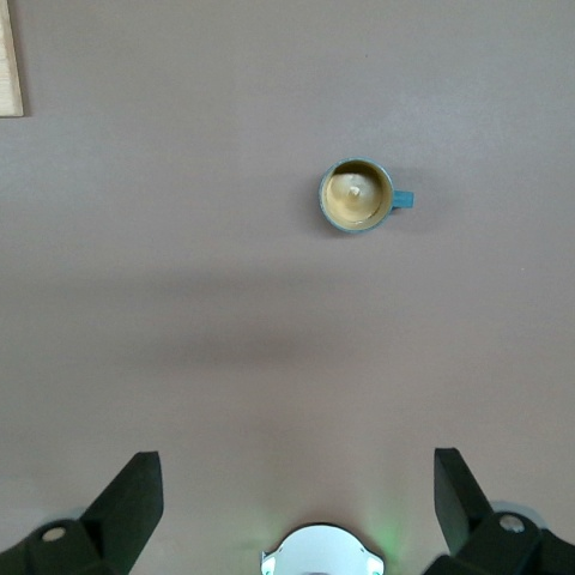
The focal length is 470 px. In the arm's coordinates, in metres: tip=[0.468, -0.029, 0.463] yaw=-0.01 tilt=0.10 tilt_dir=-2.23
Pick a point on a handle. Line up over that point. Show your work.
Handle: pixel (401, 198)
Going straight down, the gripper lands at: (338, 265)
Error right in the image ≈ 0.075 m
Error up in the image ≈ 0.088 m
Image right, in the arm's axes = (cos(yaw), sin(yaw)) = (cos(-0.01), sin(-0.01)) = (1.000, -0.010)
Image up, in the arm's axes = (-sin(yaw), cos(yaw)) = (0.010, 1.000)
Move = error right * image right + error up * image up = 0.075 * (1.000, -0.010) + 0.088 * (0.010, 1.000) = (0.076, 0.087) m
New position = tip + move = (0.468, -0.029) + (0.076, 0.087) = (0.544, 0.058) m
Length of the move = sqrt(0.076^2 + 0.087^2) = 0.116 m
Lined up before the move (within 0.02 m)? 0.116 >= 0.02, so no
